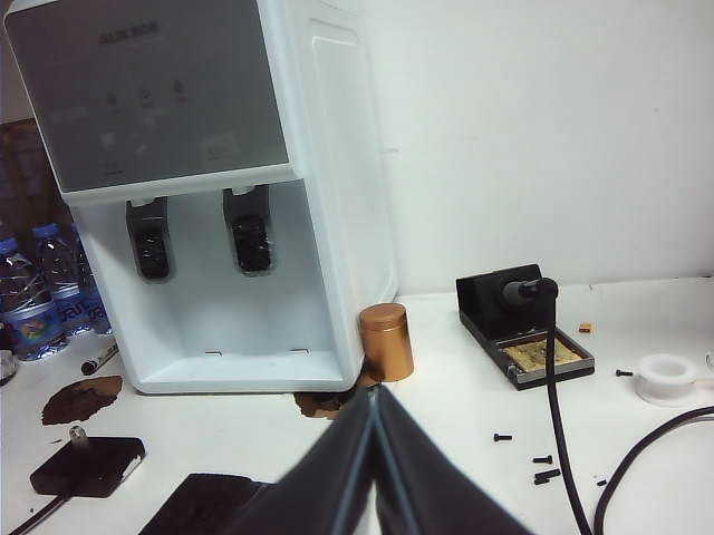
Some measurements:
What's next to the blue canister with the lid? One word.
Copper-coloured
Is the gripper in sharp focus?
No, it's blurry.
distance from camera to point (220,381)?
The depth is 51.5 centimetres.
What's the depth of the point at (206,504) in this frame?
Around 34.8 centimetres.
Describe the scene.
A white countertop appliance with a dark front panel and two dark spouts stands on a white table, with plastic bottles to its left. To its right are a copper-coloured canister, a black soldering iron stand with a yellowish sponge, a white spool and some small screws. Dark gripper fingers are blurred at the bottom of the view.
